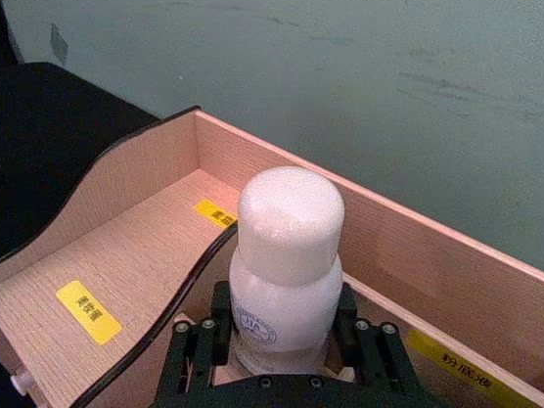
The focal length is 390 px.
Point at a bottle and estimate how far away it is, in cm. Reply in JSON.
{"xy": [285, 265], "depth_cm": 11.5}
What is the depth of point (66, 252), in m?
0.250
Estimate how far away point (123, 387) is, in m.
0.180
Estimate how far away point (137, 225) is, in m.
0.272
